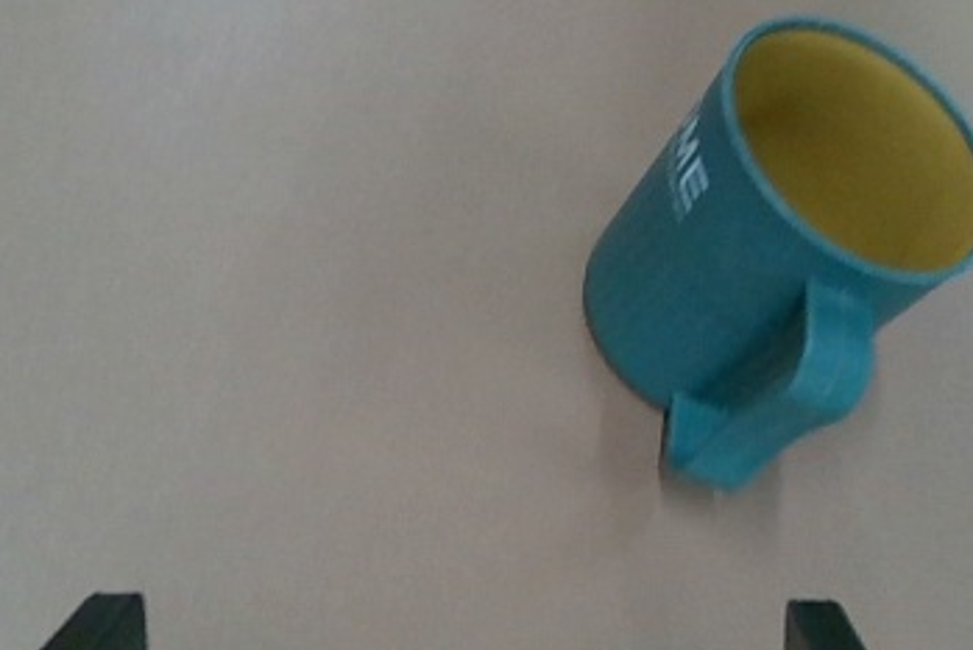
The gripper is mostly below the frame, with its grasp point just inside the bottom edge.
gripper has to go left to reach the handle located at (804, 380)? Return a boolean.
False
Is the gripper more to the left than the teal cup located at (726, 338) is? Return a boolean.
True
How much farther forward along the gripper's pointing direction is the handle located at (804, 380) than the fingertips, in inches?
~3.1in
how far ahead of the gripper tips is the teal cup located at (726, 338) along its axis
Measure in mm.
~111mm
